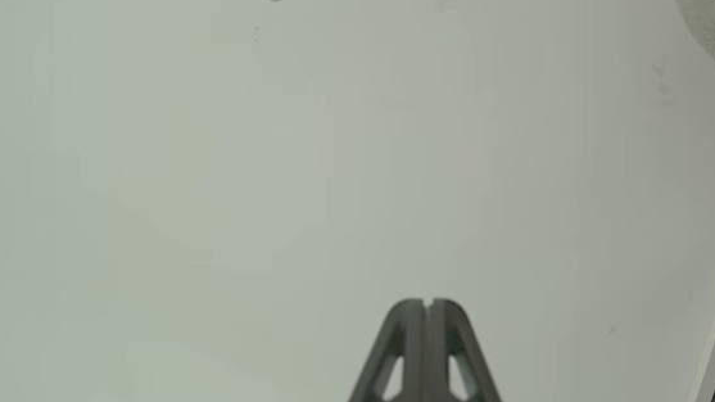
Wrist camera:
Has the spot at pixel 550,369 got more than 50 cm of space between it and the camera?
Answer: yes
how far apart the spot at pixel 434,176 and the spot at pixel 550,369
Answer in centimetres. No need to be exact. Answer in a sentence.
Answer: The distance is about 28 cm.
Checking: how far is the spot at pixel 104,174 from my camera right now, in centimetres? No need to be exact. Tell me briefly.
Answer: Roughly 68 cm.
